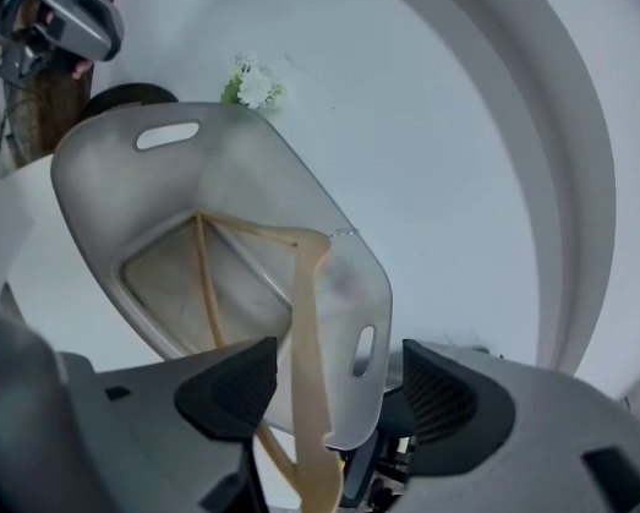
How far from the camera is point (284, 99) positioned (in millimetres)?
380

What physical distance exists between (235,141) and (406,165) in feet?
1.18

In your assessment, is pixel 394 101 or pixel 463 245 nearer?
pixel 394 101

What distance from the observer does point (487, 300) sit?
478 millimetres

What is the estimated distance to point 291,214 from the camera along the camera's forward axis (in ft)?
0.97

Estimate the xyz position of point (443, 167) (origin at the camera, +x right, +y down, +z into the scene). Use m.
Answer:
(0.282, -0.207, 0.344)

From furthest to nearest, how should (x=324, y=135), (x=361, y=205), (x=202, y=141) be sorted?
(x=361, y=205)
(x=324, y=135)
(x=202, y=141)

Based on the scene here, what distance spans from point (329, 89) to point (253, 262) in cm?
43.0

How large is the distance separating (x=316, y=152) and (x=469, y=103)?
378mm

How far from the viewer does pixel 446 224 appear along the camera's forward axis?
0.41m

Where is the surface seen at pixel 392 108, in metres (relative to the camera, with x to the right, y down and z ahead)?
(0.152, -0.325, 0.318)

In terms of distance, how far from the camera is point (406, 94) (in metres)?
0.29

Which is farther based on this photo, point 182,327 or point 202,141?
point 182,327

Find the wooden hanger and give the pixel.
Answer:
(306, 347)

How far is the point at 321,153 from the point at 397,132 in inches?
7.52

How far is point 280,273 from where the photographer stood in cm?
39.6

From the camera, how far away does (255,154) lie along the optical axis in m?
0.25

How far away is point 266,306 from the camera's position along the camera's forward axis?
15.04 inches
